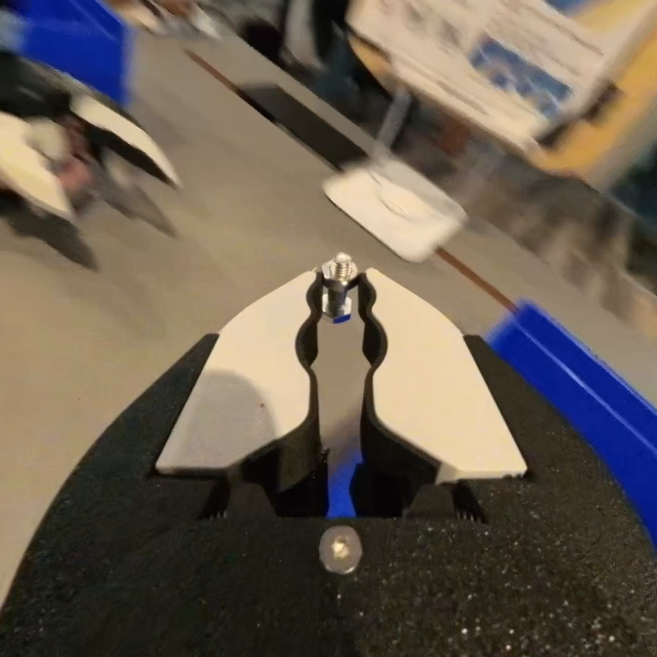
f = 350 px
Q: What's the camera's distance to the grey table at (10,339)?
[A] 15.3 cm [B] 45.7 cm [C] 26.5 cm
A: C
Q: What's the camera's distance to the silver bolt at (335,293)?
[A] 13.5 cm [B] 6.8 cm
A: A
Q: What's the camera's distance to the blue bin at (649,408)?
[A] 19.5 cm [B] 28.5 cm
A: B
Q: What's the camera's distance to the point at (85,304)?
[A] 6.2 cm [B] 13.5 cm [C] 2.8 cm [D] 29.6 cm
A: D
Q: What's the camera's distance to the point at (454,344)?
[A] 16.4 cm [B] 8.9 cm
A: B
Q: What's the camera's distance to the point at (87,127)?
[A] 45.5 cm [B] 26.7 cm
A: B
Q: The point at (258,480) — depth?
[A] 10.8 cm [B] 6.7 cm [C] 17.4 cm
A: B
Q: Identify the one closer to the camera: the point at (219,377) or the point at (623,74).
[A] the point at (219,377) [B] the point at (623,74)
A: A
